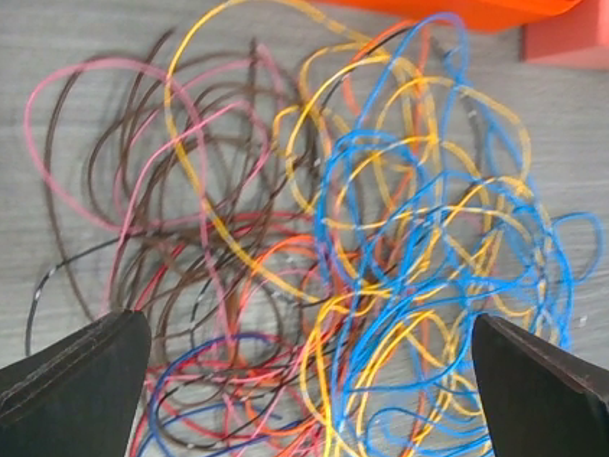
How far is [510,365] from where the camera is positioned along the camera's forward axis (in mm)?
118

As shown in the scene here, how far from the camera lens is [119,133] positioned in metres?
0.257

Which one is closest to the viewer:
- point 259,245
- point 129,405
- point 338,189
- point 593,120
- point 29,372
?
point 29,372

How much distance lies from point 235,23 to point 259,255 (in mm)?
113

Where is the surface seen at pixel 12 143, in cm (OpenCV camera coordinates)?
(-12.1, -3.5, 23.8)

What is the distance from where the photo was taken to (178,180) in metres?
0.270

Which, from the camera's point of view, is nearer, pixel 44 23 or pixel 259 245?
pixel 44 23

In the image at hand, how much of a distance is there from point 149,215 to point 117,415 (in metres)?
0.149

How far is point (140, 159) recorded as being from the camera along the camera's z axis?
26.1 centimetres

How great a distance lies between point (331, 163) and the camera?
285 millimetres

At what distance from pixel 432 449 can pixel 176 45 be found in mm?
282

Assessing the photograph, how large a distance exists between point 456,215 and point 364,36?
0.397 feet

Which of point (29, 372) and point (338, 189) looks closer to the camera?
point (29, 372)

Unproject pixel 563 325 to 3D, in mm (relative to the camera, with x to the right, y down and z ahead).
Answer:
(186, 70, 398)

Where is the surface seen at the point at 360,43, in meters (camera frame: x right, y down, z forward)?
(0.030, -0.100, 0.310)

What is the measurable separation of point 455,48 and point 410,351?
0.607 ft

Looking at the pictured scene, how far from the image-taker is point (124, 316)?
134 millimetres

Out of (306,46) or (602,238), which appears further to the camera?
(602,238)

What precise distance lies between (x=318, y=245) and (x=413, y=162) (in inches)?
2.88

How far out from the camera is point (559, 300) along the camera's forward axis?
40.4 centimetres

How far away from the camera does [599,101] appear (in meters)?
0.409

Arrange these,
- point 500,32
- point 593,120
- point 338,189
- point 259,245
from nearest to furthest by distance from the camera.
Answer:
point 259,245
point 338,189
point 500,32
point 593,120

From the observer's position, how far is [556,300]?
40.2cm
